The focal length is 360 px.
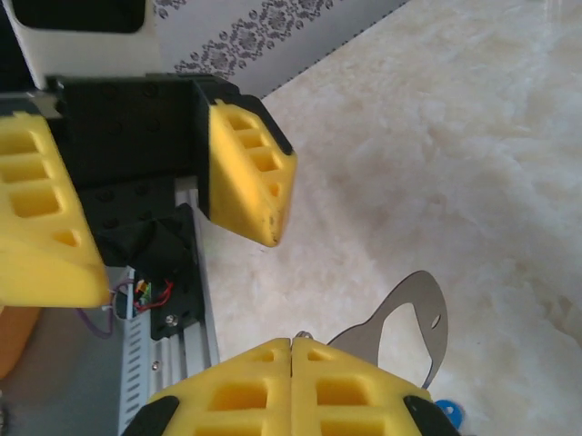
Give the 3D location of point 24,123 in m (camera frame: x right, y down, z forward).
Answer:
(-0.084, -0.031, 0.111)

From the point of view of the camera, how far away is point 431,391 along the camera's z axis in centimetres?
25.4

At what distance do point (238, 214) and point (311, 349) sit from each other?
7.6 cm

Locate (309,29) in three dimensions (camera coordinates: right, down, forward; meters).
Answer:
(0.032, -0.337, 0.621)

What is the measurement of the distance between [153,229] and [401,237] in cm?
26.9

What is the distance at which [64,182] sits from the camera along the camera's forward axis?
0.101 m

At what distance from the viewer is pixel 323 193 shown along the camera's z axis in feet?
1.363

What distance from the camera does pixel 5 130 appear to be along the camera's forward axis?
0.347 ft

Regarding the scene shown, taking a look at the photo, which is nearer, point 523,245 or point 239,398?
point 239,398

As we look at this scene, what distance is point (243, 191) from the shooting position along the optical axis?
0.138m

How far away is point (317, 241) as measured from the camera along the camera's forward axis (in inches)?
14.96

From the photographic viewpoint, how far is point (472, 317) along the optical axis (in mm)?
269

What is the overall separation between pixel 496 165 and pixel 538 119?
0.209 ft

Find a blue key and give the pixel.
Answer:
(448, 411)

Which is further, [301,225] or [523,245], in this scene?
[301,225]

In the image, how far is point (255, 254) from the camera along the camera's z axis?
0.411m

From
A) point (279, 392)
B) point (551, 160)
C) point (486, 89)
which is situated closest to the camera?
point (279, 392)

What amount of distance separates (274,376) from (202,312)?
13.68 inches
